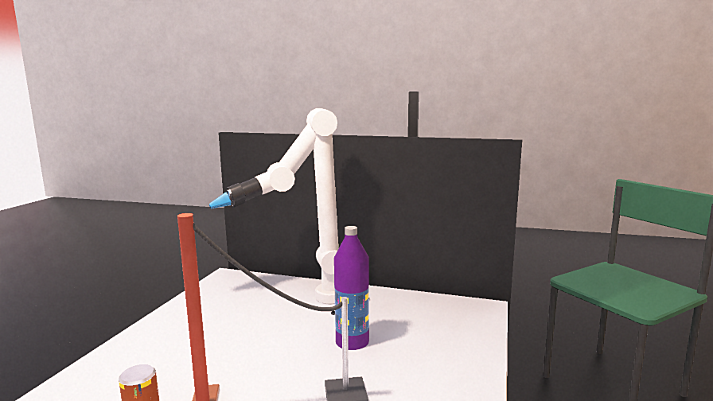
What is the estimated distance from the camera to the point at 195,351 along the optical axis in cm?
96.7

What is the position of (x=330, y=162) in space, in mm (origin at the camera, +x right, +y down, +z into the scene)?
(-75, -109, 1403)

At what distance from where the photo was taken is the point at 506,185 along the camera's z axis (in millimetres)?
1489

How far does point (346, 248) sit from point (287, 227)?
60.3 centimetres

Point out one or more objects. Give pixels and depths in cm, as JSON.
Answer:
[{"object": "bottle", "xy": [352, 288], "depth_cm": 119.2}]

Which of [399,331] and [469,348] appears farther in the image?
[399,331]

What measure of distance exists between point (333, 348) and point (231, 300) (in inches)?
17.28

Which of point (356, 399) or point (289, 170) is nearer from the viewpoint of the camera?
point (356, 399)

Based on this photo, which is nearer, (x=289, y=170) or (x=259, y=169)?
(x=289, y=170)

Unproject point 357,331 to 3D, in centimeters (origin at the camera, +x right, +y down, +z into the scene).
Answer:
(0.3, 32.9, 122.2)

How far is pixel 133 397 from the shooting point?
2.982ft

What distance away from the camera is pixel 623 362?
2263 mm

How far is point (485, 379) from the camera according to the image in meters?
1.106

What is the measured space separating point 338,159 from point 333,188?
224mm

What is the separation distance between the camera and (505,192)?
1495 mm

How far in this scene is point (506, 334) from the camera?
130.2 cm

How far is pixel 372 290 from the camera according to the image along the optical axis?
157.9 cm

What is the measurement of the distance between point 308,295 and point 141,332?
491 millimetres
